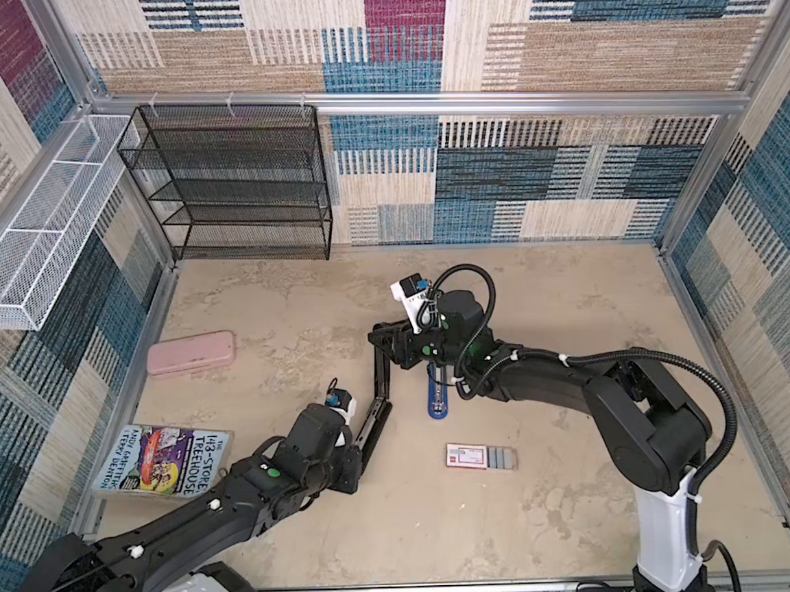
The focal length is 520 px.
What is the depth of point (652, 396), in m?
0.591
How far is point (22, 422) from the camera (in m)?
0.779
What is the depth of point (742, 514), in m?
0.847
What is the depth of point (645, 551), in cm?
64.9
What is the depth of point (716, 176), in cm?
110.3
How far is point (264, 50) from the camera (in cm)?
90.6
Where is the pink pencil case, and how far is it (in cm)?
(214, 349), 103.0 cm
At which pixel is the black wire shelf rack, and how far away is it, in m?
(228, 182), 1.133 m
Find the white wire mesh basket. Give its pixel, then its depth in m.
(27, 270), 0.732 m
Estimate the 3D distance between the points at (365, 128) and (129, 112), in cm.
43.0
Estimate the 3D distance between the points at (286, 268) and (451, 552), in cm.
69.9
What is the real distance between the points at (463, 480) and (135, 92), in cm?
91.2
